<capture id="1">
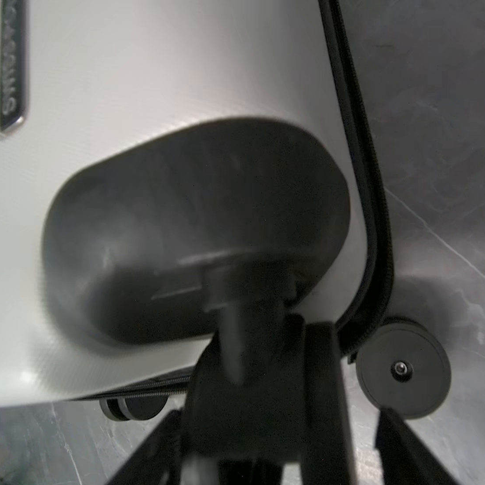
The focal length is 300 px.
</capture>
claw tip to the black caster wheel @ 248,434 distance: 0.8 in
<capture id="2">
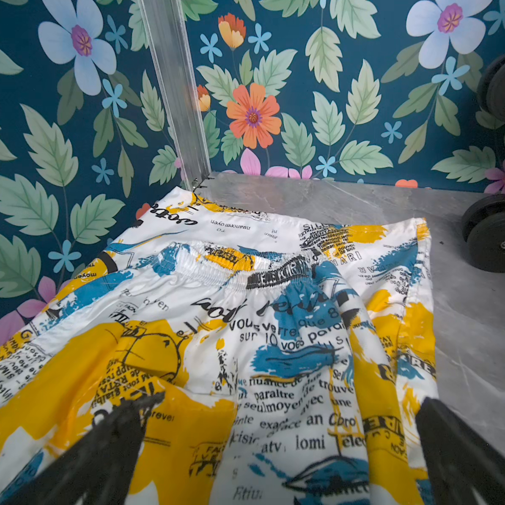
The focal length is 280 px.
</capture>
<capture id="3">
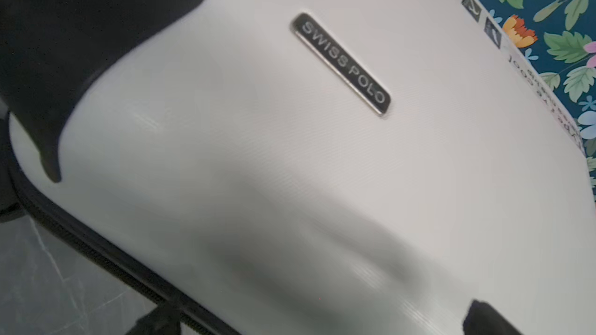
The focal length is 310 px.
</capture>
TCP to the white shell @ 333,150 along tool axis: 1.8 in
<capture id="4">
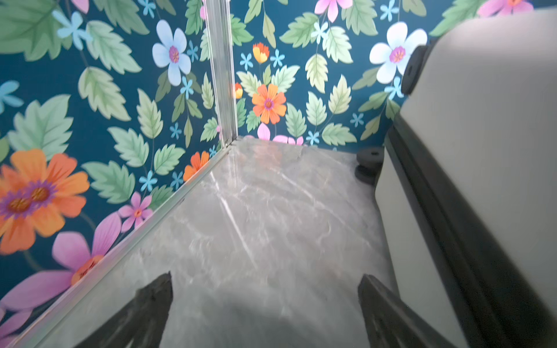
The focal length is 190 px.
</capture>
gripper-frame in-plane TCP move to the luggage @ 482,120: 5.3 in to the right, 2.4 in up
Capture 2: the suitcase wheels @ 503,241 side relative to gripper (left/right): right
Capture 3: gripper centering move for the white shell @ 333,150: 0.2 in to the right, 1.2 in up
